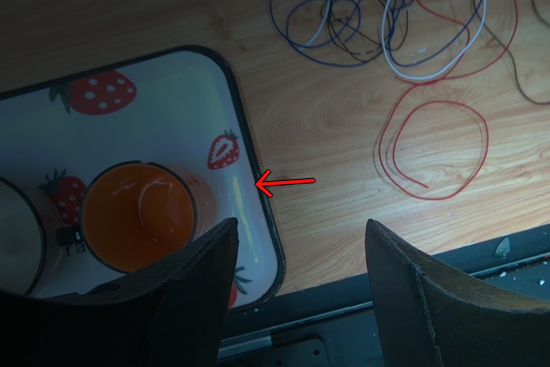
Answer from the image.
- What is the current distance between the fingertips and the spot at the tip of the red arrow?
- About 18.6 centimeters
